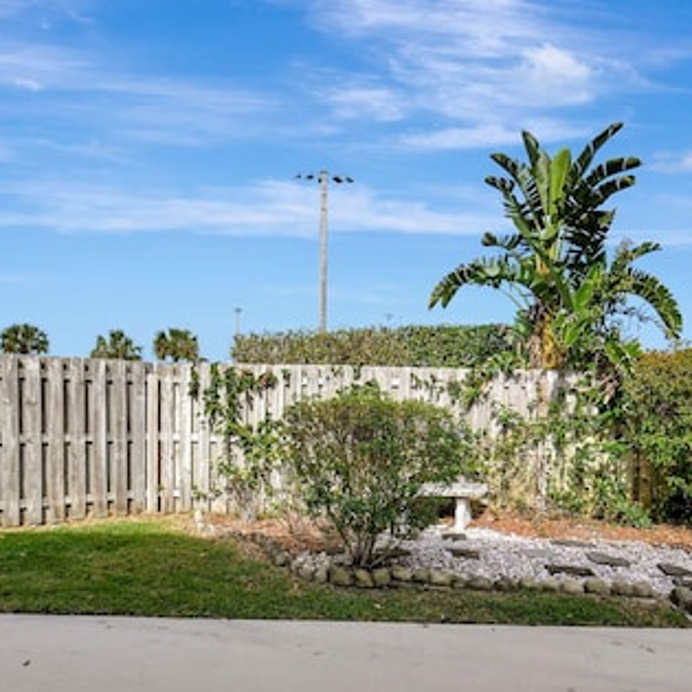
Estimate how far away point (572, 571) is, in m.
7.42
